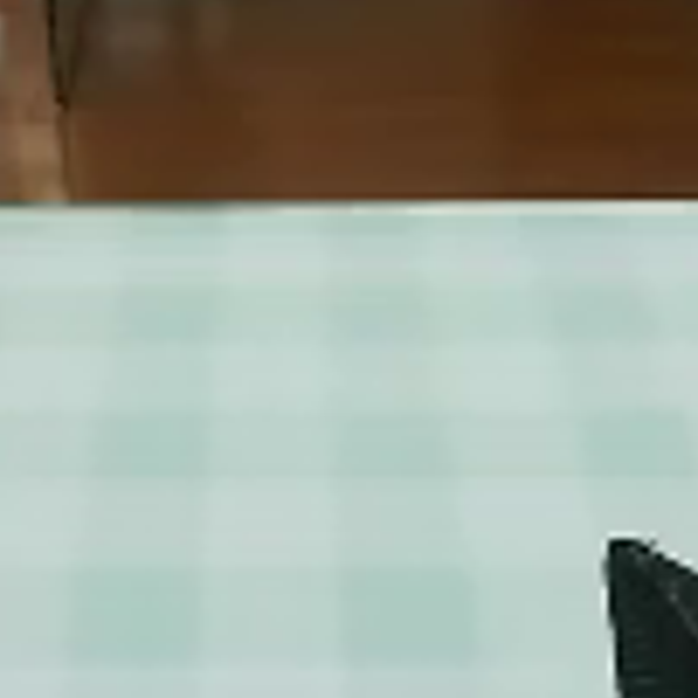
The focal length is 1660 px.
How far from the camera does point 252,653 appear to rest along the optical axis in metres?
0.46

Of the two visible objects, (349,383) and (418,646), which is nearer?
(418,646)

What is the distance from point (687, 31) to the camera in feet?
7.97

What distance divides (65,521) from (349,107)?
174.9cm

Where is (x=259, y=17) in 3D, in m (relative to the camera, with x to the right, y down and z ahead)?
(-0.134, -0.494, 2.466)

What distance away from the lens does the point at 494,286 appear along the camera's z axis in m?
0.62

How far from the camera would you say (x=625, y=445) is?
1.759ft

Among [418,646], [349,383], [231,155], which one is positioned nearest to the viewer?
[418,646]

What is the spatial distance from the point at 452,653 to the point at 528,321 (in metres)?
0.17

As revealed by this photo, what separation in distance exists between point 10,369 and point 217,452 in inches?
3.50

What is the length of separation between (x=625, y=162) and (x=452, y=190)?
9.06 inches

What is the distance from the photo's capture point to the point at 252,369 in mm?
573

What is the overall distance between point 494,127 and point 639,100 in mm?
219

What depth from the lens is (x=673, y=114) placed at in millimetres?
2196

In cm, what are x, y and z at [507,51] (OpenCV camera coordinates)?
(22.5, -42.3, 236.4)

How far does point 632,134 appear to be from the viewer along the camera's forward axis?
2.15 metres

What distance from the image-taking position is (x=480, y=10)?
249.3cm

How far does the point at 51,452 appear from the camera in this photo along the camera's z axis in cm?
53.4

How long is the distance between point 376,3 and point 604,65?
15.29 inches

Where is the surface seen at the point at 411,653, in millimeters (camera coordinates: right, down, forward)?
(17, 84, 457)

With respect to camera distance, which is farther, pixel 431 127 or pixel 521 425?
pixel 431 127

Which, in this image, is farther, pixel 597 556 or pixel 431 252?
pixel 431 252

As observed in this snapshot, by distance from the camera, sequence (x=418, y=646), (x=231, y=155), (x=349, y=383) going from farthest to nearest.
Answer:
(x=231, y=155) → (x=349, y=383) → (x=418, y=646)
